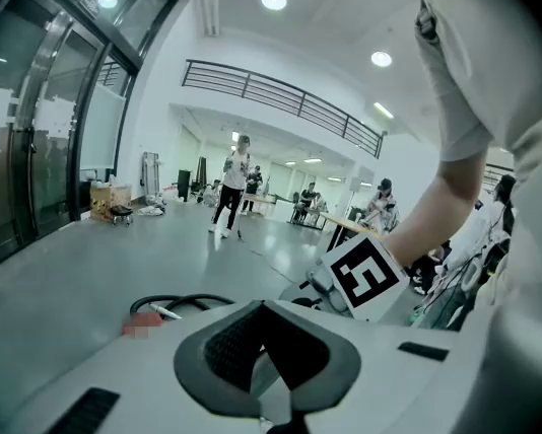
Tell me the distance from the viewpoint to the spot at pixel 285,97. 3.50 m
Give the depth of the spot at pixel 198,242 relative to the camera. 1.89 m
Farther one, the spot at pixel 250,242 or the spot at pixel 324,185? the spot at pixel 324,185
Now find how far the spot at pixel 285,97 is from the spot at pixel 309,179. 5.69 m
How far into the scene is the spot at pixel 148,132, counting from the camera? 2.36 m
